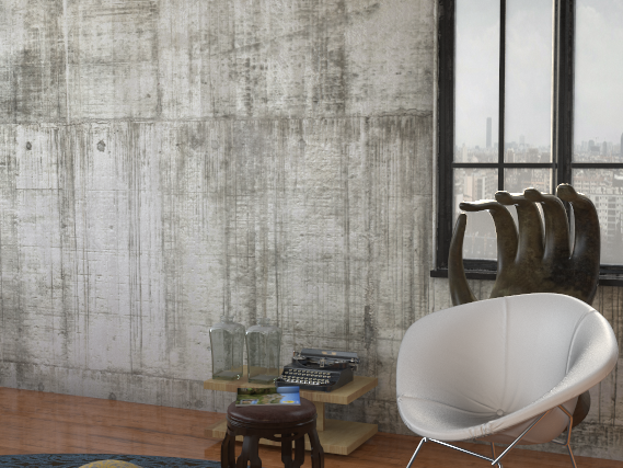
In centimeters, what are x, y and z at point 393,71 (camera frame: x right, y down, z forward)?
(47, -93, 555)

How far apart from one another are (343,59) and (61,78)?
6.67 ft

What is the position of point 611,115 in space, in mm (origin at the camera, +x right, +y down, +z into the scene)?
(1603, -632, 5186)

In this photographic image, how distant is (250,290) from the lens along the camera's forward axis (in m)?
6.03

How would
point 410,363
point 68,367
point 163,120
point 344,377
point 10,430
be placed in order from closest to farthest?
point 410,363 → point 344,377 → point 10,430 → point 163,120 → point 68,367

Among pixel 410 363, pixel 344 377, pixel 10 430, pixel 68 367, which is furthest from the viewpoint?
pixel 68 367

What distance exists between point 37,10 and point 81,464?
3124 millimetres

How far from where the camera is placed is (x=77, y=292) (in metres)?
6.57

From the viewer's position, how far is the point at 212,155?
6.07 metres

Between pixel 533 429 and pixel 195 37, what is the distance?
11.3 ft

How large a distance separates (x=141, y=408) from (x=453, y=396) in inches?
109

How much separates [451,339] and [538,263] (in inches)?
33.4

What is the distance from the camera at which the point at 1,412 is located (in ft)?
20.3

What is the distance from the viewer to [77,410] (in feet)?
20.5

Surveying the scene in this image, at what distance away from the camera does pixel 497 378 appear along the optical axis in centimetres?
423

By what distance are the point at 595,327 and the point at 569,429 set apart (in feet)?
1.36

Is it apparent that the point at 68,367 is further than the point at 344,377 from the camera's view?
Yes

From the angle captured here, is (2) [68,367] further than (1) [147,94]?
Yes

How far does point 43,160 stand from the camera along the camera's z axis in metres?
6.60

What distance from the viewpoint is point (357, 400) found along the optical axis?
579 centimetres

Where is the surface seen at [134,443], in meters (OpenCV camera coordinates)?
(-1.01, 1.19, 5.52)

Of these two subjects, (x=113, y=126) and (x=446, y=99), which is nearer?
(x=446, y=99)

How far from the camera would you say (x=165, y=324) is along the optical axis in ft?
20.7
